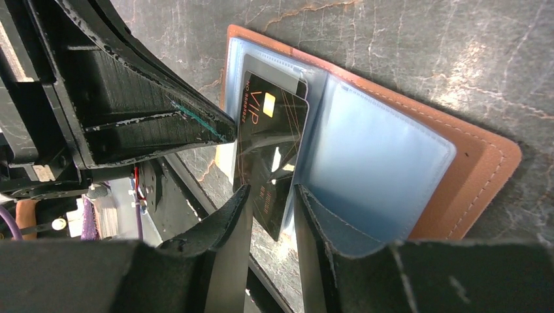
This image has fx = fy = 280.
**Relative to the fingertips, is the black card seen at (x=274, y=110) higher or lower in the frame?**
In the frame, the black card seen at (x=274, y=110) appears higher than the fingertips.

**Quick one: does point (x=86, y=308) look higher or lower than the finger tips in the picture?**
Point (x=86, y=308) is lower in the picture.

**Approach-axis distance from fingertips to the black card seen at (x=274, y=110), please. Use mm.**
For the fingertips to be even with the black card seen at (x=274, y=110), the arm must advance 29 millimeters.

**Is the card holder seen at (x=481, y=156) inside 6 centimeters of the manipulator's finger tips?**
No.

